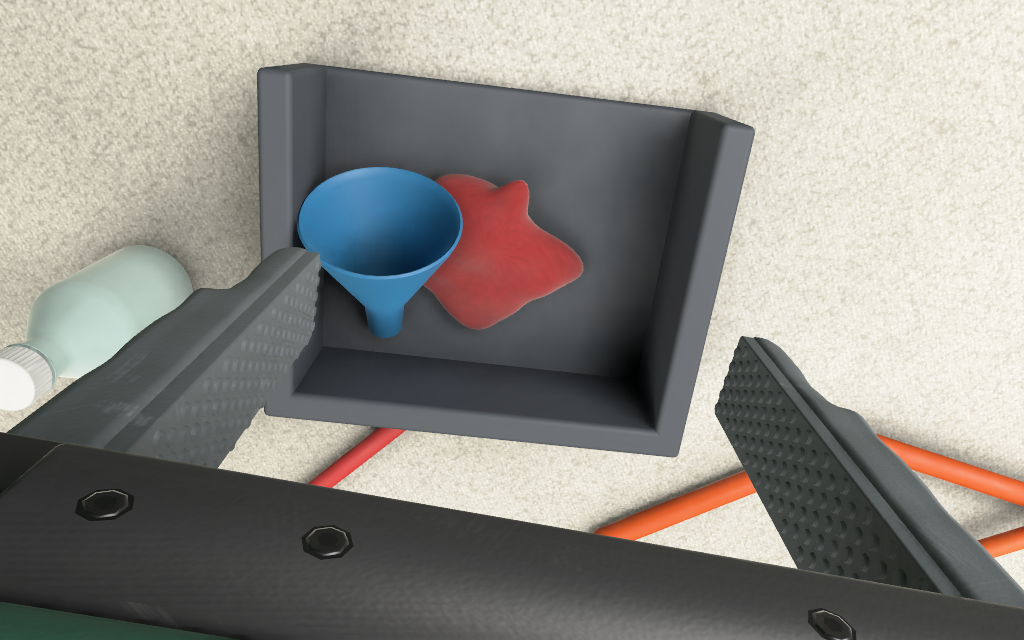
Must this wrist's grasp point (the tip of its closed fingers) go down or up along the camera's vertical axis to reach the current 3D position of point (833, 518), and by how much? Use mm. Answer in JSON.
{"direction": "down", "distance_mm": 32}

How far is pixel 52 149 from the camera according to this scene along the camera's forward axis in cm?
48.1

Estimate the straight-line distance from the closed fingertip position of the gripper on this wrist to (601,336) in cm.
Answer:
34.2

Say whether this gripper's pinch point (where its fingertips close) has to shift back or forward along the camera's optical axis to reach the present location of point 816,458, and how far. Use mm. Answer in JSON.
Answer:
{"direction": "back", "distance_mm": 50}

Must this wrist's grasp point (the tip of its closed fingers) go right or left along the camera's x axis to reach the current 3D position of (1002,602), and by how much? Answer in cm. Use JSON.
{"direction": "right", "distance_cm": 6.4}

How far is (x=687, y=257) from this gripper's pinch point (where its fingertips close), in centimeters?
27.1

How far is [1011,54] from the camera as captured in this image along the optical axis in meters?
0.45

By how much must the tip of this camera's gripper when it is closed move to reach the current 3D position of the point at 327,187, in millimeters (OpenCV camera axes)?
(-121, -89, 258)

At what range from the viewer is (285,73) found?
0.38 m

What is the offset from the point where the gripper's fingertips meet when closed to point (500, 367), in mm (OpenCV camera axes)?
(-12, 32, 342)

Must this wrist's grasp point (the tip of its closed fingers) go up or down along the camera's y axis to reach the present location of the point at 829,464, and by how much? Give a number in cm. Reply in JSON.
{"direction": "down", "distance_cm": 2.3}

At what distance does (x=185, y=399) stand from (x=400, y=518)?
0.170ft

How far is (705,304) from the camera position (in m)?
0.43

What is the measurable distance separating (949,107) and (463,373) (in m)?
0.38

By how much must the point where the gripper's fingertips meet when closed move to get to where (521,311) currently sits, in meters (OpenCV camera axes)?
(0.003, -0.010, 0.329)

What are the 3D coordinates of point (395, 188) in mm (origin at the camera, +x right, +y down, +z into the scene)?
(-77, -87, 464)

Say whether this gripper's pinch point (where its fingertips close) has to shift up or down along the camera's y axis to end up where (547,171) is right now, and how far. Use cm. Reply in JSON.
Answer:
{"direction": "up", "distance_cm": 10.6}

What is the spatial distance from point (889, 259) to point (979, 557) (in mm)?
455

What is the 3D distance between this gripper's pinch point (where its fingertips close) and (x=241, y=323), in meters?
0.08

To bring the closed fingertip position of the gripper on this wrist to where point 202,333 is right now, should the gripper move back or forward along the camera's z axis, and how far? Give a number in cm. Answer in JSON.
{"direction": "back", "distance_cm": 6.4}
